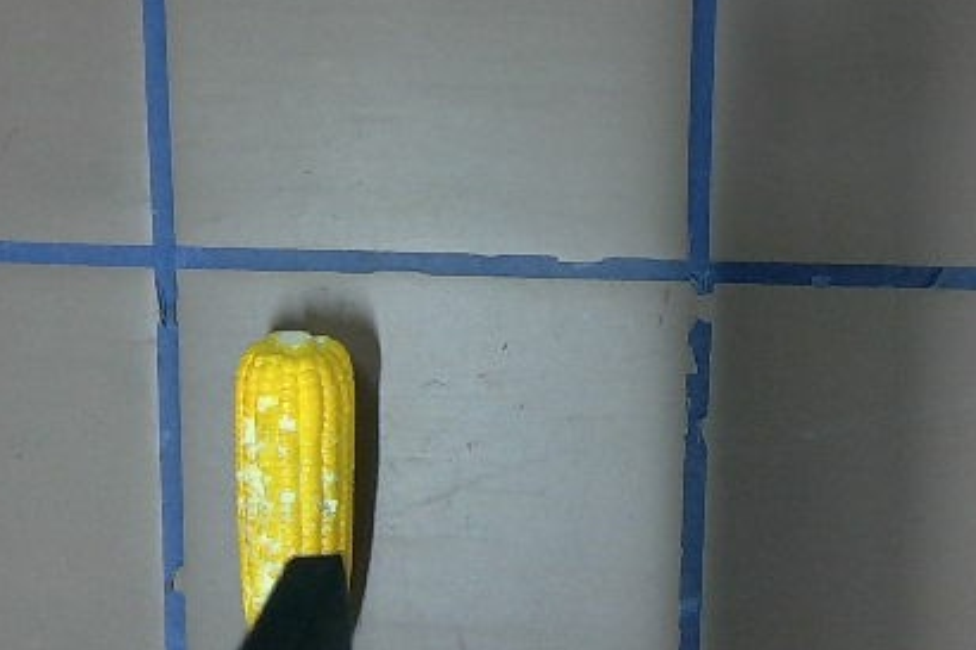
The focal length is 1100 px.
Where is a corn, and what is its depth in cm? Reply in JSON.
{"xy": [293, 389], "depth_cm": 45.3}
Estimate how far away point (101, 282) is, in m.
0.50
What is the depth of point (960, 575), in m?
0.50
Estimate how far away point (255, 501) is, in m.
0.46
